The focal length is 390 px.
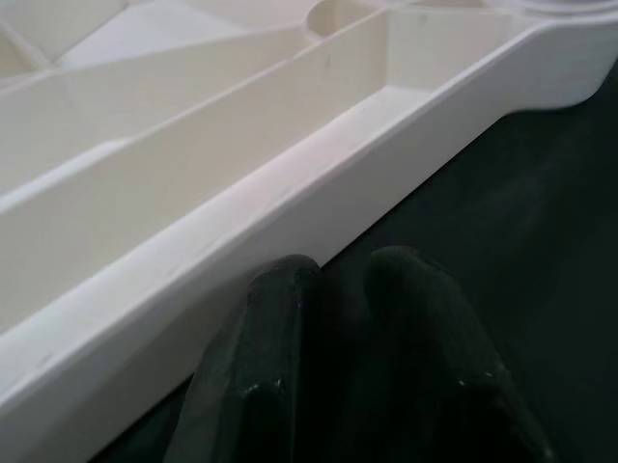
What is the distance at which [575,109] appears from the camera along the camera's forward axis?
0.156 m

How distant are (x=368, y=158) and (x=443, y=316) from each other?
0.147 feet

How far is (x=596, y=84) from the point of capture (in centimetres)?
14.9

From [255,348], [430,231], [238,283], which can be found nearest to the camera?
[255,348]

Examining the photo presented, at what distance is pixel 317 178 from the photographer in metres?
0.087

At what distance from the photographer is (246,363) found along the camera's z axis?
0.059 meters

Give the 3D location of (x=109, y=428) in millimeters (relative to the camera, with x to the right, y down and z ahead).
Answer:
(-41, 43, 82)

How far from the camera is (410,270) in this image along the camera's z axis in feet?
0.258

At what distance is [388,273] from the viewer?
0.276 ft

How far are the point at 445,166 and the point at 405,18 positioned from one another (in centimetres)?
6.7

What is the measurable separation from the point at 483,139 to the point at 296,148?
0.233 feet

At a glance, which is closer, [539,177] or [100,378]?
[100,378]

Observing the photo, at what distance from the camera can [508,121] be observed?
0.501ft

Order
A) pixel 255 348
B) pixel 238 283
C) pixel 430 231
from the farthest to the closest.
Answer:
pixel 430 231 → pixel 238 283 → pixel 255 348

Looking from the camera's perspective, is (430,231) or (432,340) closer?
(432,340)

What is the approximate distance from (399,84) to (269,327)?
0.466ft

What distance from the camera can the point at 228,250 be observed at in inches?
3.06

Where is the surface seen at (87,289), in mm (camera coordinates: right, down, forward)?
(-66, 19, 117)

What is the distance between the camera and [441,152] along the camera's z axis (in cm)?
12.9

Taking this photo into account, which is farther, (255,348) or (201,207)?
(201,207)

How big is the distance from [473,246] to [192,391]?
0.091 m

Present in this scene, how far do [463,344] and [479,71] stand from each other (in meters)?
0.089

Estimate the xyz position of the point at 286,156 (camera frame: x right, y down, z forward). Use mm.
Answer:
(-8, -27, 152)
